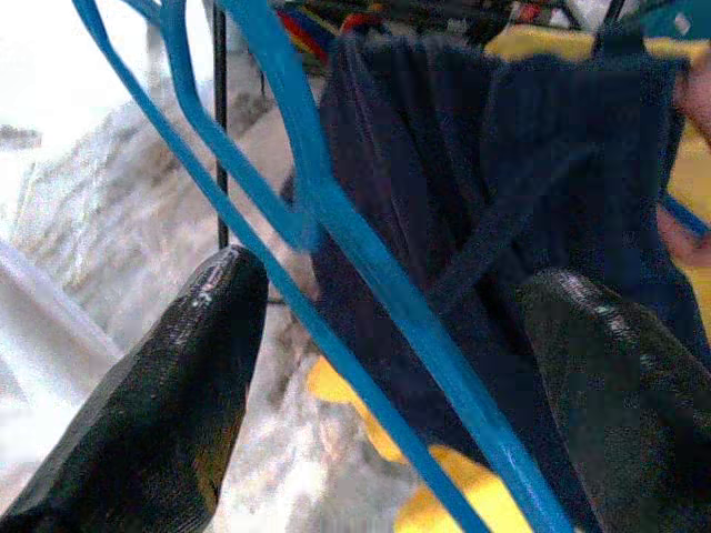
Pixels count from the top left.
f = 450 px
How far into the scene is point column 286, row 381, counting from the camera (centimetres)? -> 76.4 cm.
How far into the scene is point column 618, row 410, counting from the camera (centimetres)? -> 6.7 cm.
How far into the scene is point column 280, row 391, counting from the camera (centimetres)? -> 75.2 cm.
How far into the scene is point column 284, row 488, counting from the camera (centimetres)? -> 66.8 cm.
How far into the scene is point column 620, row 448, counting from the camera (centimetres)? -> 6.7 cm.
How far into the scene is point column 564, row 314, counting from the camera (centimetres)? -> 8.2 cm.
